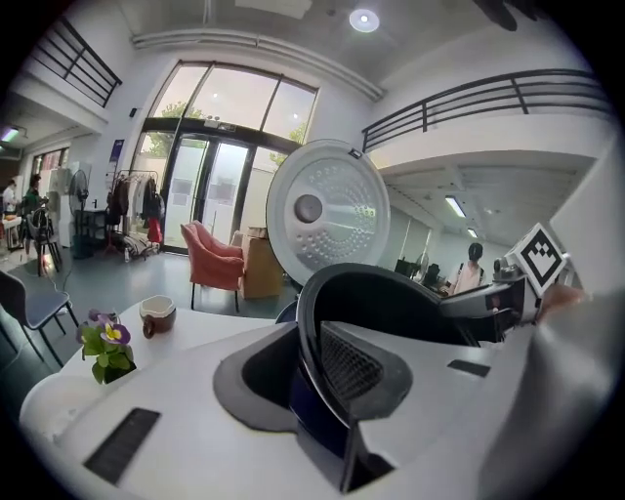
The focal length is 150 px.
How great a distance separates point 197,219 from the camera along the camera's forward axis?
243.2cm

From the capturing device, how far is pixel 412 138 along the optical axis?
5.270 ft

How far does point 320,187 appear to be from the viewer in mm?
233

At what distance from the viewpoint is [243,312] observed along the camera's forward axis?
1511 millimetres

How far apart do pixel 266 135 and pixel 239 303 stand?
3.054m

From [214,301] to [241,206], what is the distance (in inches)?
73.37

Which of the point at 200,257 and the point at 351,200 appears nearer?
the point at 351,200

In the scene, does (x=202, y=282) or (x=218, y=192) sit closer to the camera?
(x=202, y=282)

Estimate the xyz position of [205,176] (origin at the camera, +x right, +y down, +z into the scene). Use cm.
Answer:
(-192.9, -140.5, 229.5)

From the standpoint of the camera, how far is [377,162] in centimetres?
229.9

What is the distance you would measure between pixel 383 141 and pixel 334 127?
1.098 metres

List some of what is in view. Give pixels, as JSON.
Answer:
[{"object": "inner pot", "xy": [391, 299]}]

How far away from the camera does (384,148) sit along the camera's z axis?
2.132 metres

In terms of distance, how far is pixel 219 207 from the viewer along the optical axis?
2.543 m

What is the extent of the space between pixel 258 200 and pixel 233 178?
0.653m

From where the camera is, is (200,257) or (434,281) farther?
(434,281)

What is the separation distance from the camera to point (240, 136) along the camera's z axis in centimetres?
229.0

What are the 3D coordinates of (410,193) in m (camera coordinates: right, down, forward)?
(2.811, -1.544, 3.405)
